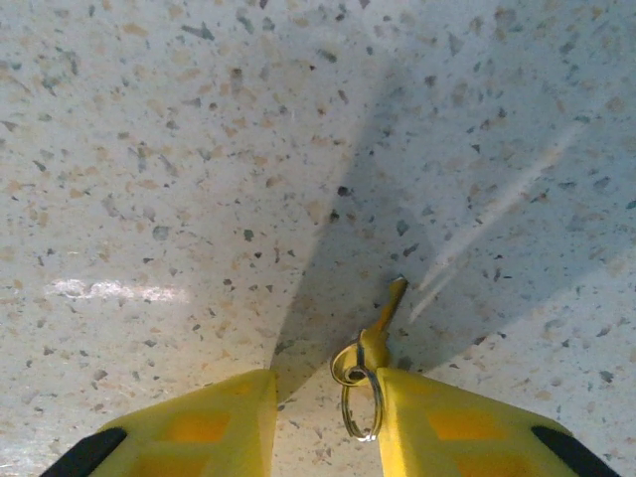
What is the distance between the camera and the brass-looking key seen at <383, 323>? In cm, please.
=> 8.7 cm
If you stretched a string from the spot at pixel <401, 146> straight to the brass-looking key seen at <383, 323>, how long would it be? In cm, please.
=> 3.9 cm
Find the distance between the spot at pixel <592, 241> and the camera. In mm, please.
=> 82 mm
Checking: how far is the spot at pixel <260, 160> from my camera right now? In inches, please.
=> 2.9 in
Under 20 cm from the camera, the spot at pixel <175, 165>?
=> yes
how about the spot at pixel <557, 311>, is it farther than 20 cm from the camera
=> no
